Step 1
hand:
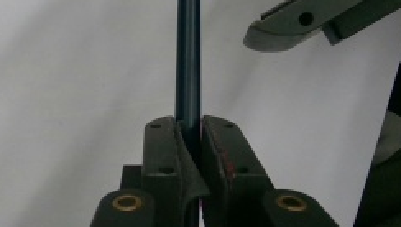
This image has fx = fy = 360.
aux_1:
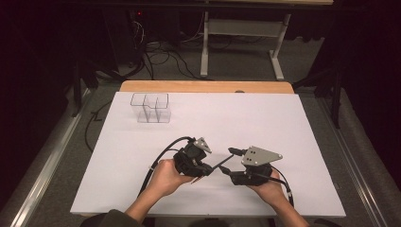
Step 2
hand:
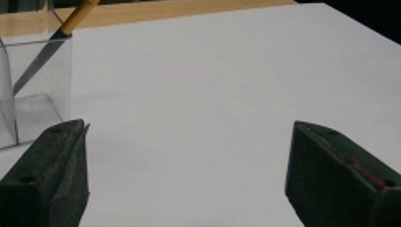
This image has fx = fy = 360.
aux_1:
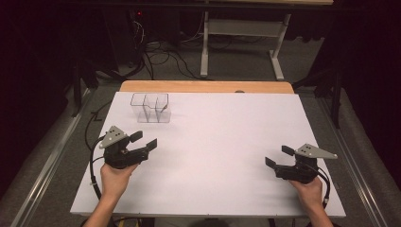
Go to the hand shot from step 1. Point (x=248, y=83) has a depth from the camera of 206 millimeters.
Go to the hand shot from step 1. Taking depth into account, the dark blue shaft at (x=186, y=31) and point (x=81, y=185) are 99 millimeters apart.
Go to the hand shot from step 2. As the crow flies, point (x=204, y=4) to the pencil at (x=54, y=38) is 434 millimeters.
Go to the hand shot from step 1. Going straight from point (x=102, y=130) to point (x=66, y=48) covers 48 millimeters.
